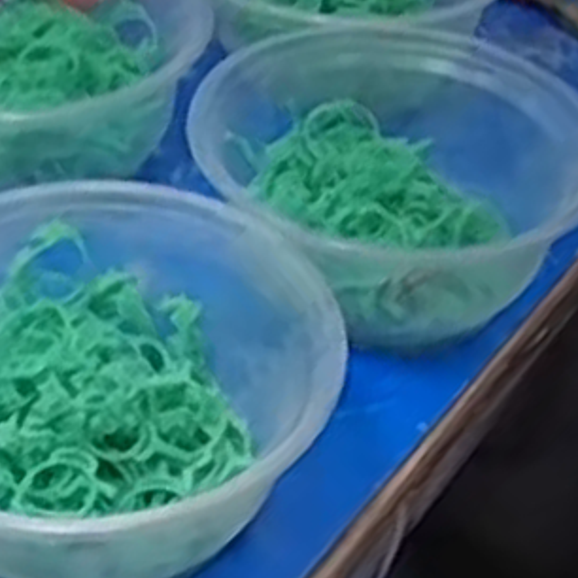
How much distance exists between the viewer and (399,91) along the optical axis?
519 mm

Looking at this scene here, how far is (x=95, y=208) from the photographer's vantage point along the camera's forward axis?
422mm

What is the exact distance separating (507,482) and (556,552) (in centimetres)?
7.9

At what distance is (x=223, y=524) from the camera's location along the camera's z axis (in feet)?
1.195

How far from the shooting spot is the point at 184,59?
1.622ft

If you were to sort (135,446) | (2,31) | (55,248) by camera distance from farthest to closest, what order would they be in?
(2,31)
(55,248)
(135,446)

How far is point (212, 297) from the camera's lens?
16.75 inches

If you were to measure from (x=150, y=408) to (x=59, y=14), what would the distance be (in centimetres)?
19.0

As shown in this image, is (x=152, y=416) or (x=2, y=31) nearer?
(x=152, y=416)

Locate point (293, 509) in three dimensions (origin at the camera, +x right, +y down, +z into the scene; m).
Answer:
(0.001, 0.065, 0.408)

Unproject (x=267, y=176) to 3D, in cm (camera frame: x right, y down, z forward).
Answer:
(-0.7, -3.8, 47.2)

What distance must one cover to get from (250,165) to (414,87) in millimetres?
83

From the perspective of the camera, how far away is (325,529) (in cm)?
41.4

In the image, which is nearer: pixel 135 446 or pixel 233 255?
pixel 135 446

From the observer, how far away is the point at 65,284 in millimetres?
419

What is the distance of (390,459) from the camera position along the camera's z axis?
1.415ft

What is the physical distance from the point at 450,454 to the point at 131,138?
6.34 inches

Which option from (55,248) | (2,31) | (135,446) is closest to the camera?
(135,446)

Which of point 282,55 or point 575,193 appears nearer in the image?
point 575,193

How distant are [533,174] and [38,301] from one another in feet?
0.595

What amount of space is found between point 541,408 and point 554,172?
682mm

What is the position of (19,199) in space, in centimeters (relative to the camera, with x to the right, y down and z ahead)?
(-8.1, -2.7, 41.5)

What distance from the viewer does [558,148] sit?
0.478m
